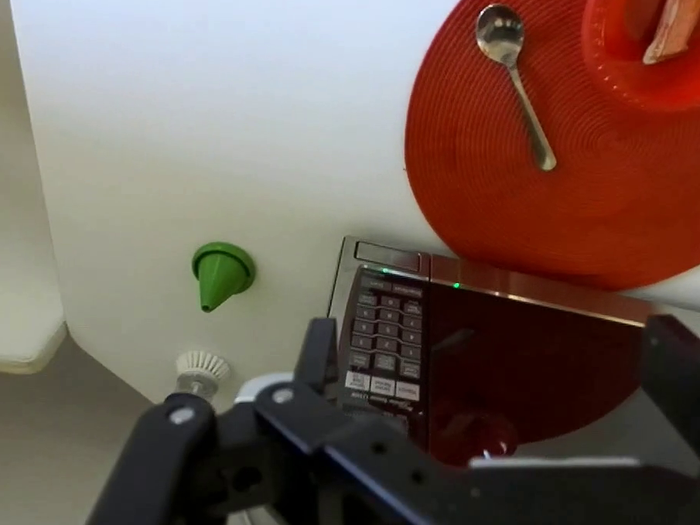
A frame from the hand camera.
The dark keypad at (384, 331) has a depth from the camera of 18.8 inches.
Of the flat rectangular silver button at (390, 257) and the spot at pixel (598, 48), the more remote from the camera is the flat rectangular silver button at (390, 257).
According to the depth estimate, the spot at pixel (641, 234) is 21.5 inches from the camera.
